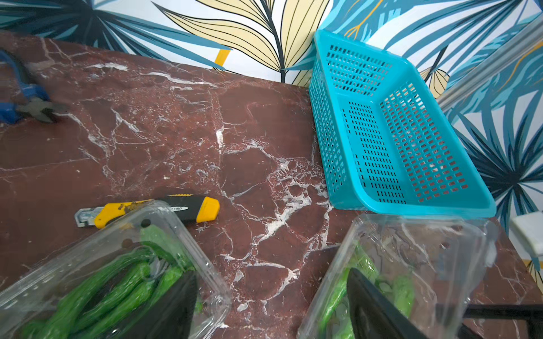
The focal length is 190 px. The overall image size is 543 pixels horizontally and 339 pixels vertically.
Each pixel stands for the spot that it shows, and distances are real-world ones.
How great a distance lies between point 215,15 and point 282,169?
28.1cm

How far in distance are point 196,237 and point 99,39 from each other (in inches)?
14.82

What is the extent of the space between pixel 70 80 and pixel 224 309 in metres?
0.384

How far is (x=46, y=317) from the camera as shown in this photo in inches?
7.19

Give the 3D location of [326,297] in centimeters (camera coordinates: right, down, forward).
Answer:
(6.7, 14.5, 22.9)

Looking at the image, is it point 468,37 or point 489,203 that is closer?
point 489,203

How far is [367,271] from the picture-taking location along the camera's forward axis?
0.815 ft

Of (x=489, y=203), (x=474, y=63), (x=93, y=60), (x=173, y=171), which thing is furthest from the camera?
(x=474, y=63)

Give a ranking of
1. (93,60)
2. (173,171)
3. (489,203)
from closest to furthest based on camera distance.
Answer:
(173,171)
(489,203)
(93,60)

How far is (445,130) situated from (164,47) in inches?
21.89

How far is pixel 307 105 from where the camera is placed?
431mm

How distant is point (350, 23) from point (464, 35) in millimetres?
296

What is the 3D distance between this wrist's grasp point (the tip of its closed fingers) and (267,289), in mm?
178

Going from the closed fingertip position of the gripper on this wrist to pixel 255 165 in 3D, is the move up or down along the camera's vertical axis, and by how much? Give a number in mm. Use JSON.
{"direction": "up", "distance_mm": 56}

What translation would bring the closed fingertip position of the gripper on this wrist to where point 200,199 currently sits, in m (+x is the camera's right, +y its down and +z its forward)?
(-0.092, -0.012, 0.154)

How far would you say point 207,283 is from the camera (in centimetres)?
18.5

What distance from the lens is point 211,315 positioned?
6.77 inches

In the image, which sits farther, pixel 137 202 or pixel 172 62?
pixel 172 62

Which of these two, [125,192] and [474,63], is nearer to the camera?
[125,192]

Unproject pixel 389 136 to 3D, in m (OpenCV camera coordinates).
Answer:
(0.283, -0.072, 0.454)

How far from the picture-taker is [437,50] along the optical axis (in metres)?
0.465

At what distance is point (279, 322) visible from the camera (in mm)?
234

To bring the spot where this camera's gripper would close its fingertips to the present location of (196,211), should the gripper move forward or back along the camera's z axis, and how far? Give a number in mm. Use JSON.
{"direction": "forward", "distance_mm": 146}

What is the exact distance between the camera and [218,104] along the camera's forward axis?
0.358 metres

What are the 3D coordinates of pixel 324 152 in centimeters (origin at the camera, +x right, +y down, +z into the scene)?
(9.7, -2.7, 34.2)

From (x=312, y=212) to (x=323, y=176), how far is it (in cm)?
7.4

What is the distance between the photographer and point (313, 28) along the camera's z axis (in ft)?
1.255
